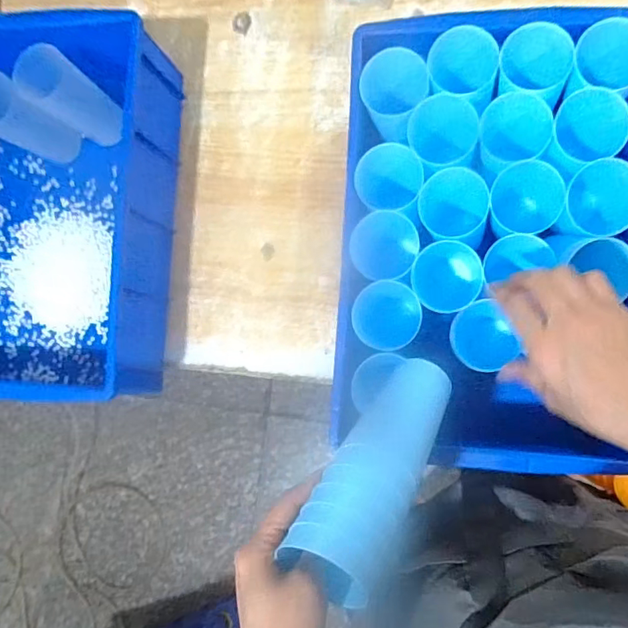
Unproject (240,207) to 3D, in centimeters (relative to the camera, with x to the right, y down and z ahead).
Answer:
(-8.1, -11.9, 62.6)

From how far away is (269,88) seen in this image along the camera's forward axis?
25.51 inches

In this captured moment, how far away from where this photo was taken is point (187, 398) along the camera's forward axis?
1375 mm

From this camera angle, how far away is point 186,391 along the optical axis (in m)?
1.373

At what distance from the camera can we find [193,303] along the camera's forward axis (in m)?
0.622

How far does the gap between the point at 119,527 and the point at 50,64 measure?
3.921ft

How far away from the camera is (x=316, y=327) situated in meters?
0.578

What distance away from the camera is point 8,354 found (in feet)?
2.182

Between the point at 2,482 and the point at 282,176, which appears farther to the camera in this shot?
the point at 2,482

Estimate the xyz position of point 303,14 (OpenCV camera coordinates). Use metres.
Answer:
(-0.006, -0.350, 0.656)

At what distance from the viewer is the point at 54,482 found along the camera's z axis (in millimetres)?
1444

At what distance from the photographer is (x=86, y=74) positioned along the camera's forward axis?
2.029 ft

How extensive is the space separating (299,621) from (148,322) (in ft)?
1.252

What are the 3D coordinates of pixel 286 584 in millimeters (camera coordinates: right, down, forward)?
(-16, 163, 290)

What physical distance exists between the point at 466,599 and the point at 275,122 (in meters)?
0.547

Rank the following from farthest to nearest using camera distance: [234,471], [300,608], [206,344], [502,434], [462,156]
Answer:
[234,471] > [206,344] > [462,156] > [502,434] > [300,608]

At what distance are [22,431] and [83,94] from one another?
45.56 inches

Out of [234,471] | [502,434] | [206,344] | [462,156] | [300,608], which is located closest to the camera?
[300,608]

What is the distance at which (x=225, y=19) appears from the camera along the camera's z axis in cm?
68.8

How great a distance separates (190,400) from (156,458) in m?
0.187

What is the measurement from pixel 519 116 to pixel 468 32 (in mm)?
87

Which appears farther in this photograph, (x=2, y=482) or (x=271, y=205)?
(x=2, y=482)

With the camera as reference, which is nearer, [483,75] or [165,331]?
[483,75]
